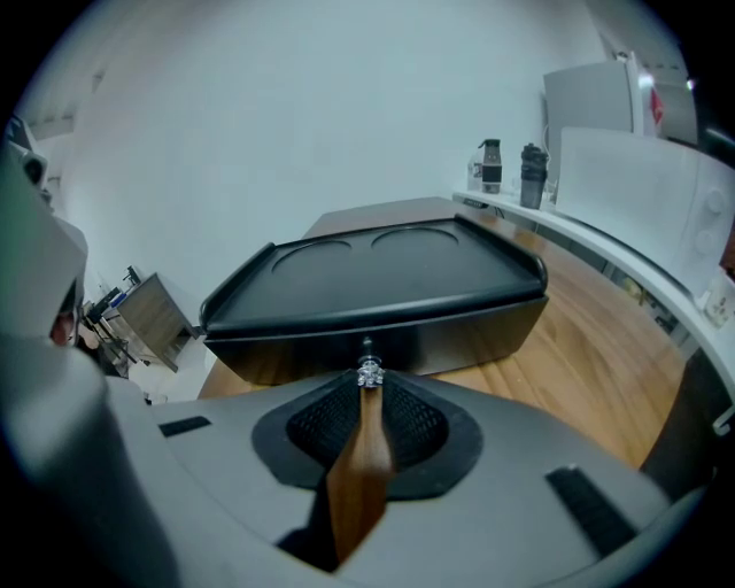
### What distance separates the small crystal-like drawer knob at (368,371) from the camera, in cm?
10.6 cm.

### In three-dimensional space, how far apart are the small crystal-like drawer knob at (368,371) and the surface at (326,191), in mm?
851 mm.

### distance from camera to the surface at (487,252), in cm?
12.9 cm.

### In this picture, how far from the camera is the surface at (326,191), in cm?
75.1 cm.

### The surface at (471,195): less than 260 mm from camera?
No.

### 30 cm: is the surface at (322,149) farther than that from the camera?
Yes.

